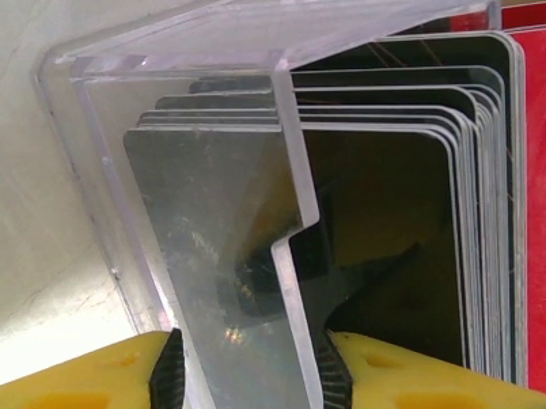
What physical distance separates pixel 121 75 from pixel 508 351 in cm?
8.1

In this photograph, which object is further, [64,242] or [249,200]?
[64,242]

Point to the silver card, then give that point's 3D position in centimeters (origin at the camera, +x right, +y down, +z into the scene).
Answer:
(215, 253), at (-0.9, 0.8, 8.7)

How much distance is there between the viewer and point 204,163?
7.9cm

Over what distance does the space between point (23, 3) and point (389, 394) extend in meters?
0.08

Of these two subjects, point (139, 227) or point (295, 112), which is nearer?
point (295, 112)

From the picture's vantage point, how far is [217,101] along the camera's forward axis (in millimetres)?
76

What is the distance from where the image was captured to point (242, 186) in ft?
0.25

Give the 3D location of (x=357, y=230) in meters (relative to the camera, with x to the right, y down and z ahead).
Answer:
(0.012, 0.004, 0.078)

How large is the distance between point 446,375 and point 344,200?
27 millimetres

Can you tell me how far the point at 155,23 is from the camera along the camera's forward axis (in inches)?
3.82

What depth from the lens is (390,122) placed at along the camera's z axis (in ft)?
0.23

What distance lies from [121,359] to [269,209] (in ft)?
0.10

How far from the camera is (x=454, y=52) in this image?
2.91 inches

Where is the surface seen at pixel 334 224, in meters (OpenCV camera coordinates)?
(0.009, 0.003, 0.079)

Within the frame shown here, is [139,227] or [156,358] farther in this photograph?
[139,227]

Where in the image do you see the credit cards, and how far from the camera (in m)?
[390,224], 0.075 m

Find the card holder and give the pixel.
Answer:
[228,34]

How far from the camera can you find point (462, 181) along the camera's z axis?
69 mm

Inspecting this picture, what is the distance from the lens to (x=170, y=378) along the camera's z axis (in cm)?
8.4
